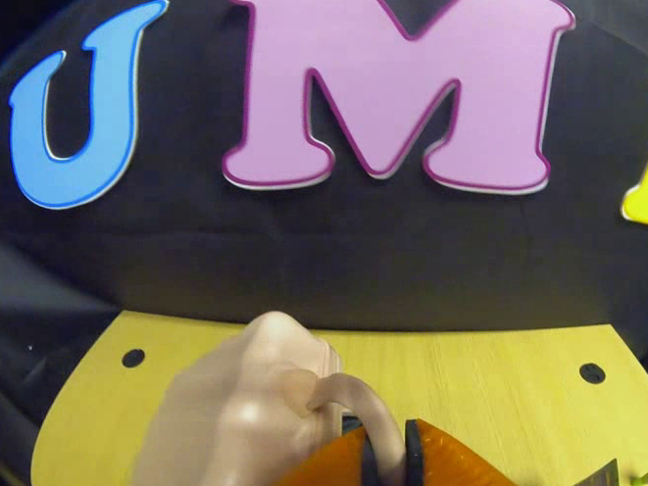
Q1. the spot at pixel (193, 133) further from lens than the spot at pixel (137, 259)
Return a boolean.
A1. false

Q2. How far away from the viewer does the spot at pixel (344, 129) sit, in millimeters? A rough figure will do.
A2. 306 millimetres or so.

Q3. Report the depth value at the spot at pixel (322, 182). [millimeters] A rough figure will do.
A3. 345 millimetres, roughly.

